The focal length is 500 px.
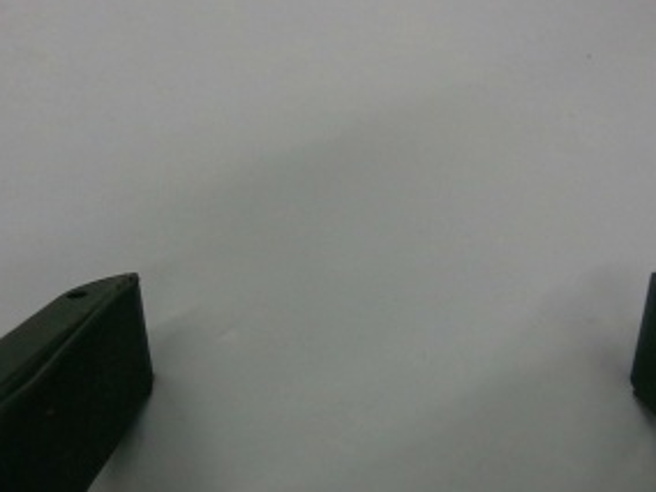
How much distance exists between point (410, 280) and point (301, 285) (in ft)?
0.077

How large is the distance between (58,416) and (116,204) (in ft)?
0.210

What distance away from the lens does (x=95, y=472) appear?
0.072 m

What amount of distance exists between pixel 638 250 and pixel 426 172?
0.052 m

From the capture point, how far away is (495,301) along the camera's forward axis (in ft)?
0.348

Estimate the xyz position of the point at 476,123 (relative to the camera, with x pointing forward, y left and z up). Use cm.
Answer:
(13.1, -3.9, 3.2)

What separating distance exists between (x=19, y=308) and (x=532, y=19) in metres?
0.155

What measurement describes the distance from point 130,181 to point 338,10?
0.079 metres

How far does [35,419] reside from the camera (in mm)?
59

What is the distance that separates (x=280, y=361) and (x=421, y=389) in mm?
29

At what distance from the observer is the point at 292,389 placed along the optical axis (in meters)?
0.099

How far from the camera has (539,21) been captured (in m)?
0.147

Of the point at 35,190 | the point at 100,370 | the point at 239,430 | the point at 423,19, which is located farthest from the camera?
the point at 423,19

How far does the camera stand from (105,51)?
14.1 centimetres

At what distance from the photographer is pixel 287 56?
0.139 m

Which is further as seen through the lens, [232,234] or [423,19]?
[423,19]

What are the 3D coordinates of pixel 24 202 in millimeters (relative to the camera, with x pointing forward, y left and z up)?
(118, 70, 10)

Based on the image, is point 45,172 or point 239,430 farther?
point 45,172

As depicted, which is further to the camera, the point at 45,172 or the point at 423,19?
the point at 423,19

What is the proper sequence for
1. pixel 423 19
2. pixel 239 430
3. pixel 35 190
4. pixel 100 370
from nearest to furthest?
pixel 100 370, pixel 239 430, pixel 35 190, pixel 423 19

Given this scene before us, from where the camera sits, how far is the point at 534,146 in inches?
5.00

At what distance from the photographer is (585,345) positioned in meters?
0.103

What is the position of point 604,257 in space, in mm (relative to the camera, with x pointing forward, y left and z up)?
(110, -62, -3)
